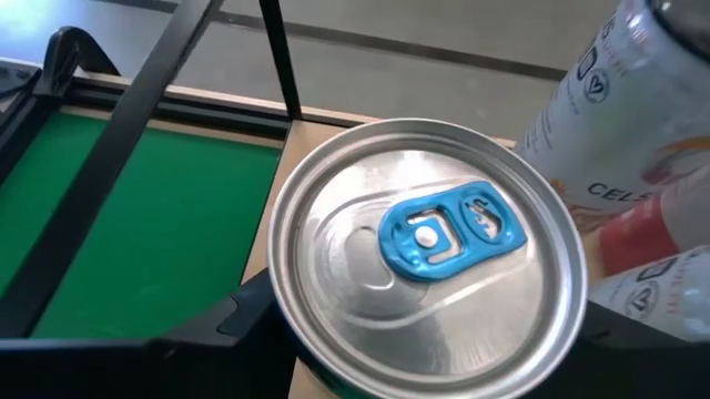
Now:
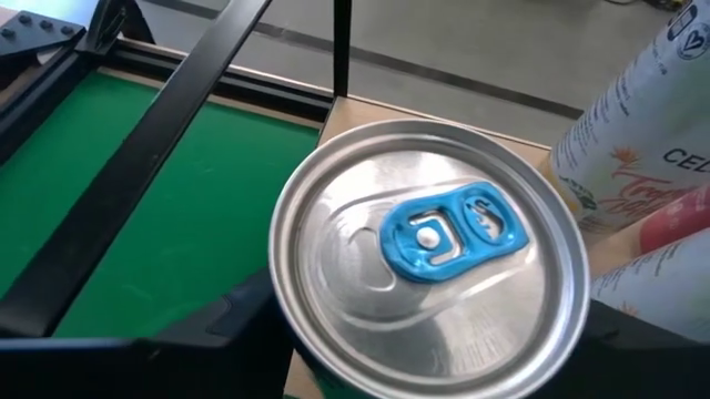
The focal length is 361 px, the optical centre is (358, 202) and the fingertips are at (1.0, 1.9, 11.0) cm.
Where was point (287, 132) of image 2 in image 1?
[249, 154]
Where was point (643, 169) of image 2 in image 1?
[574, 197]
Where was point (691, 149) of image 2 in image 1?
[611, 183]
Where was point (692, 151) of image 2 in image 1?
[612, 185]
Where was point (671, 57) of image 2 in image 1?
[580, 97]
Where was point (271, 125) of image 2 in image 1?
[231, 149]
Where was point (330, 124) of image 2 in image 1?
[289, 147]
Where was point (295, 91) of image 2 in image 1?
[251, 112]
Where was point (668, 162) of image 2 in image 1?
[593, 194]
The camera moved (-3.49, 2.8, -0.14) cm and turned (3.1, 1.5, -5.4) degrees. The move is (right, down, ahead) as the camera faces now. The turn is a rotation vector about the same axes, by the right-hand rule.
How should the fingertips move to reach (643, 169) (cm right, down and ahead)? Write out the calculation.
In image 1: (574, 197)
Lens distortion: small
With the camera's turn undone = (574, 197) rotated by (-3.1, -1.5, 5.4) degrees = (560, 236)
Disparity in x = 560 − 643 = -83 px
Pixels from centre = 560 − 358 = 202 px
Depth = (focal length × move right − pixels from centre × move ahead) / disparity = (361 × (-3.49) − 202 × (-0.14)) / (-83) = (-1259.89 − (-28.28)) / (-83) = -1231.61 / (-83) = 14.8 cm
Right of the camera ≈ 11.9 cm
Down from the camera ≈ -1.4 cm
From the fingertips = (right, down, depth) − fingertips = (11.9, -1.4, 14.8) − (1.0, 1.9, 11.0) = (10.9, -3.3, 3.8) cm
Between the fingers? no
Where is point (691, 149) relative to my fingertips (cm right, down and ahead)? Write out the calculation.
In image 1: (611, 183)
Lens distortion: small
With the camera's turn undone = (611, 183) rotated by (-3.1, -1.5, 5.4) degrees = (597, 226)
Disparity in x = 597 − 691 = -94 px
Pixels from centre = 597 − 358 = 239 px
Depth = (focal length × move right − pixels from centre × move ahead) / disparity = (361 × (-3.49) − 239 × (-0.14)) / (-94) = (-1259.89 − (-33.46)) / (-94) = -1226.43 / (-94) = 13.0 cm
Right of the camera ≈ 12.2 cm
Down from the camera ≈ -2.0 cm
From the fingertips = (right, down, depth) − fingertips = (12.2, -2.0, 13.0) − (1.0, 1.9, 11.0) = (11.2, -3.9, 2.0) cm
Between the fingers? no
